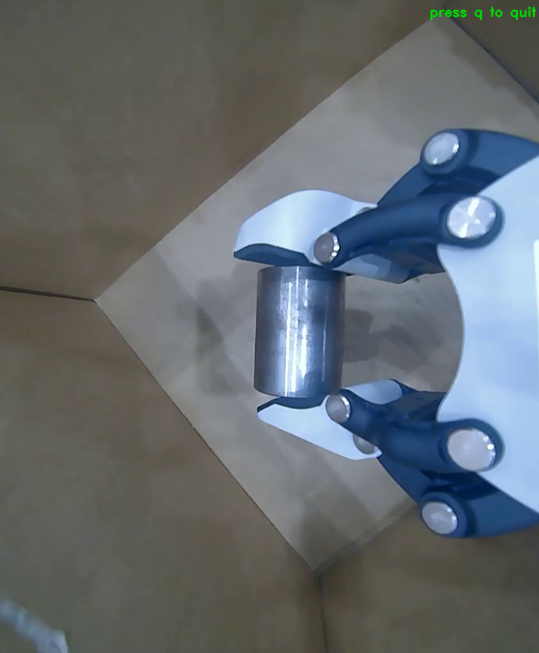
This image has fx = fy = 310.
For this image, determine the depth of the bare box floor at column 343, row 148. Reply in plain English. Looking through the camera, the bare box floor at column 343, row 148 is about 20.1 cm away.
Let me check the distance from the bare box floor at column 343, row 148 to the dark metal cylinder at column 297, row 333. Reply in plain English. Between the bare box floor at column 343, row 148 and the dark metal cylinder at column 297, row 333, the distance is 15.4 cm.
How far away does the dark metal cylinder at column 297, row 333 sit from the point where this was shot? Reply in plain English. In camera coordinates, the dark metal cylinder at column 297, row 333 has a depth of 11.3 cm.
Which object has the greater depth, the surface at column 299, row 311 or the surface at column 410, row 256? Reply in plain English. Of the surface at column 299, row 311 and the surface at column 410, row 256, the more distant from the viewpoint is the surface at column 299, row 311.
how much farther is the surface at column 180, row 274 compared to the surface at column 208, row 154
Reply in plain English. The camera's distance to the surface at column 180, row 274 is greater than its distance to the surface at column 208, row 154 by 3.8 cm.
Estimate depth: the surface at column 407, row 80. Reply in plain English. The z-distance from the camera to the surface at column 407, row 80 is 19.4 cm.
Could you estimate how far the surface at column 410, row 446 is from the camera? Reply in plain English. The distance between the camera and the surface at column 410, row 446 comes out to 7.2 cm.
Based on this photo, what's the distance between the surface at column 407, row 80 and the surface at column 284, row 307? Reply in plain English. The segment joining the surface at column 407, row 80 and the surface at column 284, row 307 has a length of 19.0 cm.
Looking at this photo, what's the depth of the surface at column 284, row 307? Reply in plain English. The distance between the camera and the surface at column 284, row 307 comes out to 11.4 cm.
